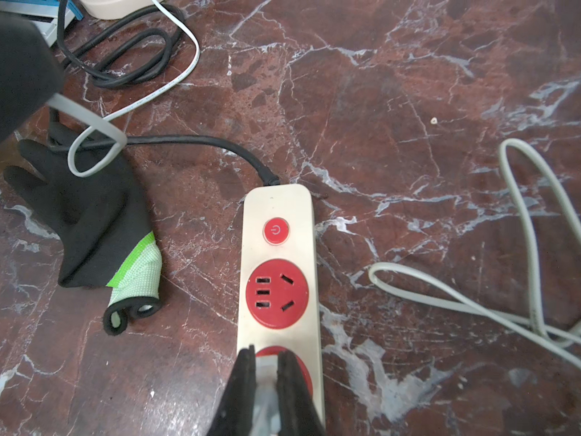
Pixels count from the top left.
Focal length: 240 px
Q: I want to know how far the point at <112, 181> is from the camera.
(A) 21.1 centimetres
(B) 32.4 centimetres
A: A
Q: Estimate the distance between the camera and the point at <355, 378>.
(A) 15.0 centimetres
(B) 7.6 centimetres
A: A
Q: depth check: the point at <47, 356> vs the point at <524, 76>, which is farther
(A) the point at <524, 76>
(B) the point at <47, 356>
A: A
Q: What's the additional depth of the point at <303, 128> compared with the point at <233, 264>?
(A) 3.3 centimetres
(B) 6.6 centimetres
A: A
Q: what is distance of the point at <309, 132> to the camera
(A) 21.4 centimetres
(B) 10.1 centimetres
A: A
Q: How far off is the point at <309, 132> from the point at <233, 264>?
(A) 7.5 centimetres
(B) 4.7 centimetres
(C) 12.1 centimetres
A: C
